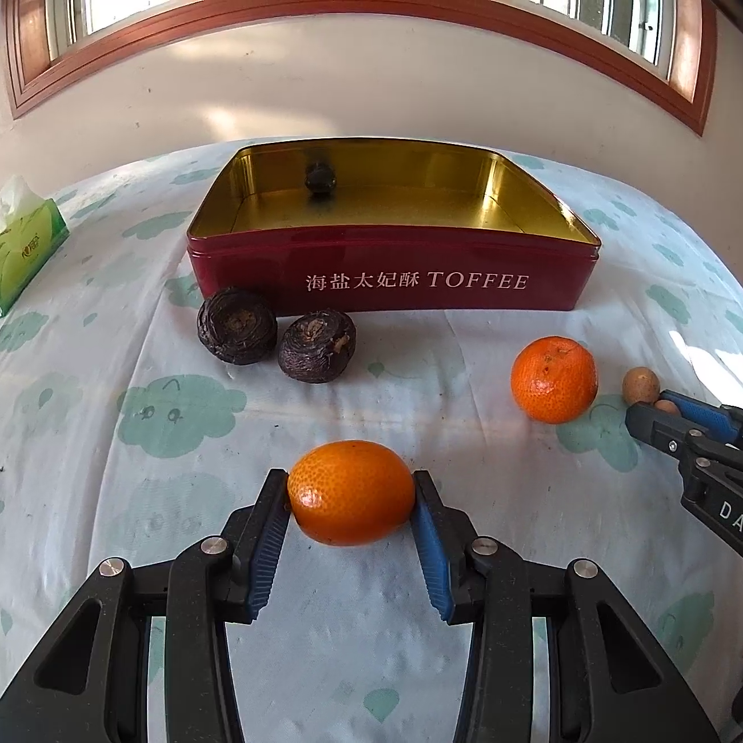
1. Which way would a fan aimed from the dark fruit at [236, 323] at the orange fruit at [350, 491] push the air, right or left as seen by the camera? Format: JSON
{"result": "right"}
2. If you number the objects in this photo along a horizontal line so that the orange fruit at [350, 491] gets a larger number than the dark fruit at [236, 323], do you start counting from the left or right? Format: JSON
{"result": "left"}
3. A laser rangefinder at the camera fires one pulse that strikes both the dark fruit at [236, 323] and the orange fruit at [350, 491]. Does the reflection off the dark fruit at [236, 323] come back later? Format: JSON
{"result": "yes"}
